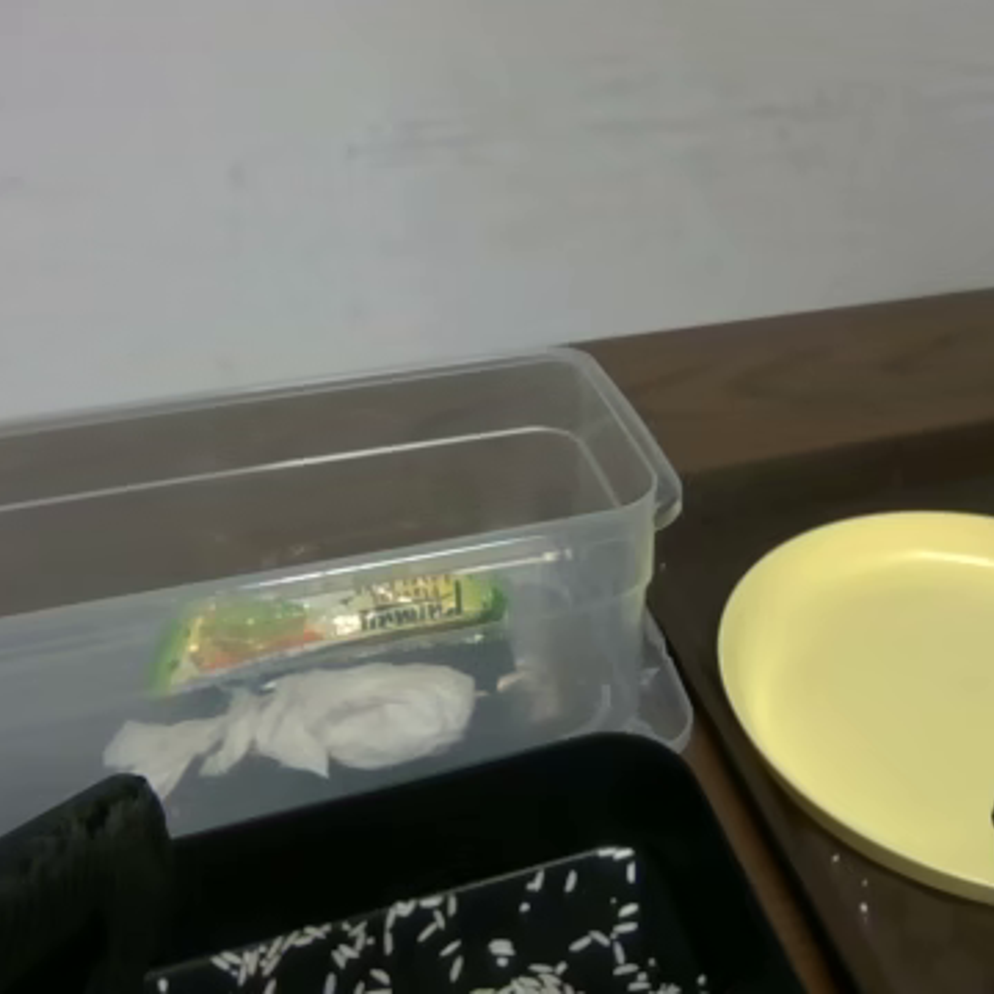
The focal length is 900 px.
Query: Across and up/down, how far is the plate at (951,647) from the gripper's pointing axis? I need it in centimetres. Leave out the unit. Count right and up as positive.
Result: (14.4, -13.0)
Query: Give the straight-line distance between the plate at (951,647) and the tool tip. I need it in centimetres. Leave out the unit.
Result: 28.8
